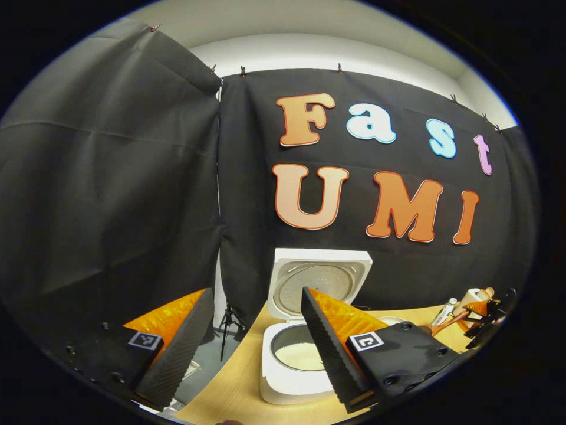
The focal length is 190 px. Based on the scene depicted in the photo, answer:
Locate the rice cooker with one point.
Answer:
[292, 372]

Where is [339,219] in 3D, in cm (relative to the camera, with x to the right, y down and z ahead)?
(24.1, 3.2, 76.9)

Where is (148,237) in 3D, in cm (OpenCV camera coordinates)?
(-41.2, 9.0, 47.1)

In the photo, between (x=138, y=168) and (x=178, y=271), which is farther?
(x=178, y=271)

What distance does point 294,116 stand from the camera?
0.773 meters

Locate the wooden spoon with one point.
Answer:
[438, 328]

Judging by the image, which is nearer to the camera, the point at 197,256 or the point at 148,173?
the point at 148,173

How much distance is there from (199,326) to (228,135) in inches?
37.49

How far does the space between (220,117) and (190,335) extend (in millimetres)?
1045

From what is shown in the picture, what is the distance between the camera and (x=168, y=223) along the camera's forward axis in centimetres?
57.6

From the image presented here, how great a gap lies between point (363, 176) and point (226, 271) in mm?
882

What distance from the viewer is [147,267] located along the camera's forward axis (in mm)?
463

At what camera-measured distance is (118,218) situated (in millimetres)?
340

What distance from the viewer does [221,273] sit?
0.974m

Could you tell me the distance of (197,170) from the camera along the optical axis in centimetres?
73.4

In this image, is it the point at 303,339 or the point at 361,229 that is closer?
the point at 303,339

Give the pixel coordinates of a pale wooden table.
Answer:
(233, 396)

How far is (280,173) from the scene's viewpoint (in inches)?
31.99

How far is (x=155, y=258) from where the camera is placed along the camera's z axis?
504mm

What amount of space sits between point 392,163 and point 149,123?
935 mm
